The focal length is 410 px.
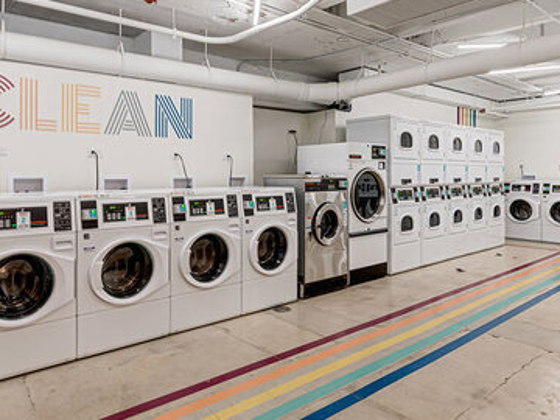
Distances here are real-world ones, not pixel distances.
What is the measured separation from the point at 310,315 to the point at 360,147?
2.25m

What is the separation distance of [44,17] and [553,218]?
888cm

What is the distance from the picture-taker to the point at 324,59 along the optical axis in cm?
589

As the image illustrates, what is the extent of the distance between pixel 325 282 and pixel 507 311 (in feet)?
6.11

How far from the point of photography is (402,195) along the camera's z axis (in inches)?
230

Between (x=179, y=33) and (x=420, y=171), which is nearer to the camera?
(x=179, y=33)

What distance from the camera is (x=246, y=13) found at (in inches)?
156

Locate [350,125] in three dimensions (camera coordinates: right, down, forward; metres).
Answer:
(1.06, -1.30, 6.17)

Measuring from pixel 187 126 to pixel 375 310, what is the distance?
9.29ft

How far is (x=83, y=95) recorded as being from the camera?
3.90 meters

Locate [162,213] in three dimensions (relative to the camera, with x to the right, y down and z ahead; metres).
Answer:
(-1.00, 0.02, 3.50)

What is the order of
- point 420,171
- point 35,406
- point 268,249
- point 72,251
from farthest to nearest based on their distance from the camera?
1. point 420,171
2. point 268,249
3. point 72,251
4. point 35,406

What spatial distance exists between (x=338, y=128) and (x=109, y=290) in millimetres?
4239

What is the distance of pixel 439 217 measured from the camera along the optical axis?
6.49 metres

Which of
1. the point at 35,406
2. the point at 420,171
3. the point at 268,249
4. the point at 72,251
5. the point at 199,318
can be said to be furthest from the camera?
the point at 420,171

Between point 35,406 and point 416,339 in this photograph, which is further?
point 416,339

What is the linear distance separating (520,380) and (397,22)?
3.32m

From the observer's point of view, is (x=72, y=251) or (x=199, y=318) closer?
(x=72, y=251)

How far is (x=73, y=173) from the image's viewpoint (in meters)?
3.90

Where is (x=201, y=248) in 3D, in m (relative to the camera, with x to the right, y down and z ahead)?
(-0.75, 0.34, 3.96)

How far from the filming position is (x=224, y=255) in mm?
3975

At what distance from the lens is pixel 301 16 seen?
12.6 ft

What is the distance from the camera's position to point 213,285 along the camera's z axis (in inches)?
151
